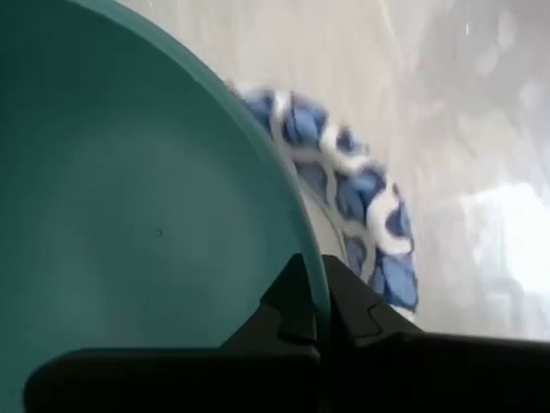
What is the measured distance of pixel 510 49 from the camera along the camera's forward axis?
0.20m

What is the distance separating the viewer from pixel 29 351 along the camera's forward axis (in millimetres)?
129

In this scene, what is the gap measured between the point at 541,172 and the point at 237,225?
6.50 inches

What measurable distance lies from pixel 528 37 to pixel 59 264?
0.25 m

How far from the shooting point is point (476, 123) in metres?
0.20

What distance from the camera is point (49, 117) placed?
11.6 centimetres

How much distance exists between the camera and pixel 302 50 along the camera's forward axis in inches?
9.72

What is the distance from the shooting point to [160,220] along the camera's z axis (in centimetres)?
12.3

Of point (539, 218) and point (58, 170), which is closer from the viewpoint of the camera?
point (58, 170)

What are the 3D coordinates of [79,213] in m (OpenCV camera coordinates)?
(-0.068, 0.002, 0.126)

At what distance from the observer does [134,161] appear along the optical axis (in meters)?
0.12

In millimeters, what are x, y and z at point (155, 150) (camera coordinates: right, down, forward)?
(-38, -17, 117)

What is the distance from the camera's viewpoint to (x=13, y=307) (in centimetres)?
12.9

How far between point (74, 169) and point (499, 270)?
197mm

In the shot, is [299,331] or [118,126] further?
[118,126]

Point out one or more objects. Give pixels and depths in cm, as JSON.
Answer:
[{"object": "green bowl", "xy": [68, 206], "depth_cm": 12.6}, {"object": "stacked patterned bowls", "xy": [357, 218], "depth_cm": 15.8}]

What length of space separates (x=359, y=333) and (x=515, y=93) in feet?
0.64

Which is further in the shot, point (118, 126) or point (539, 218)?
point (539, 218)
